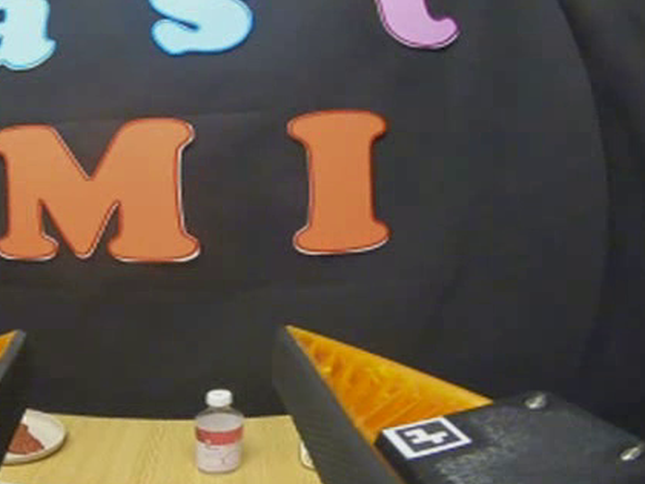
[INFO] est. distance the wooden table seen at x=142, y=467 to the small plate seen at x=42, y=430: 18.1 cm
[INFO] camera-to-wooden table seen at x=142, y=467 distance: 65.8 cm
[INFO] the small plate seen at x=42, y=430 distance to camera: 67.1 cm
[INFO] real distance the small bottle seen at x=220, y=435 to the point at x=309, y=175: 47.0 cm
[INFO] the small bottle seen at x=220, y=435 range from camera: 58.8 cm
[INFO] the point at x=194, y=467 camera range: 67.6 cm
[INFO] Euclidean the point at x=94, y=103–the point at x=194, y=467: 69.3 cm
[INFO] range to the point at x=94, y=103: 73.5 cm
